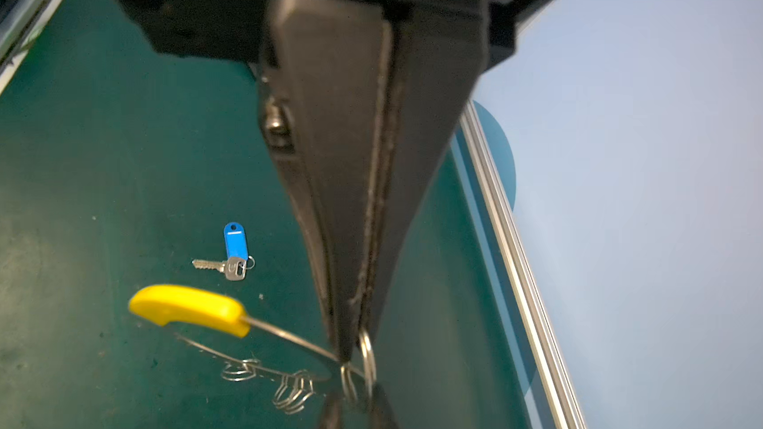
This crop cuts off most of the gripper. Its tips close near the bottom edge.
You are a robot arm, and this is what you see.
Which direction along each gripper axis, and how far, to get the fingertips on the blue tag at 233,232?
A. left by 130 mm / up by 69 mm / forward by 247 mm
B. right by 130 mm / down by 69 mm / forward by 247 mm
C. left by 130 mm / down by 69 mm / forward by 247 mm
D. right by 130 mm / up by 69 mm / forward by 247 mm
C.
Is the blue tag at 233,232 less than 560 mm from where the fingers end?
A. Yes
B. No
A.
